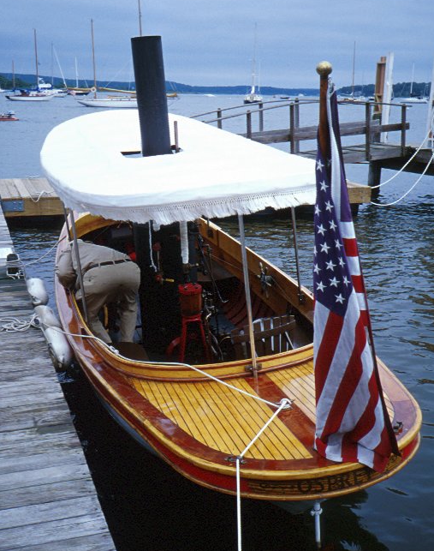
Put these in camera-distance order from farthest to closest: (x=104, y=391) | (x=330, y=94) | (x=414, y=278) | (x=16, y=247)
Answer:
(x=16, y=247), (x=414, y=278), (x=104, y=391), (x=330, y=94)

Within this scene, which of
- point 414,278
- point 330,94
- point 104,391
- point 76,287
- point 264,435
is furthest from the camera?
point 414,278

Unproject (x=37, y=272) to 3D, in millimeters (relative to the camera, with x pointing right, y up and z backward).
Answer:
(-3724, 72, -12915)

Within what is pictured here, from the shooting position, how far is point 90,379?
19.9 feet

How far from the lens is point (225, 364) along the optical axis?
5431mm

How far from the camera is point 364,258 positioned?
44.5 ft

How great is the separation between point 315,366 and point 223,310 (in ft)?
14.1

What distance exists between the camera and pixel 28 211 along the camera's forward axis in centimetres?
1552

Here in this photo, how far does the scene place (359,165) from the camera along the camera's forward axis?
134 ft

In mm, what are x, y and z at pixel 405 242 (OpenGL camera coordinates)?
(4451, 770, -14722)

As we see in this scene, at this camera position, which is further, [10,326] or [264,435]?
[10,326]

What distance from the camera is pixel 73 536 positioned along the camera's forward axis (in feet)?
12.7

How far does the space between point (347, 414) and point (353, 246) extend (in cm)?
112

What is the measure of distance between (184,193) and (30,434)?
2284 mm

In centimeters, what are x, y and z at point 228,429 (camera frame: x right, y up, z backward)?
(8, -116, -470)

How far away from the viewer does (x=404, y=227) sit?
16.4 m

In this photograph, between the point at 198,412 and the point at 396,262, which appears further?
the point at 396,262

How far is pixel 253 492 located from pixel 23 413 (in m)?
2.20

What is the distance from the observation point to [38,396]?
222 inches

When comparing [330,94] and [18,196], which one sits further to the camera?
[18,196]

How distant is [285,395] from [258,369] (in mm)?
440

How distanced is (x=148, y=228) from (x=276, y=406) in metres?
2.88

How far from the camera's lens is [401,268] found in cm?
1268
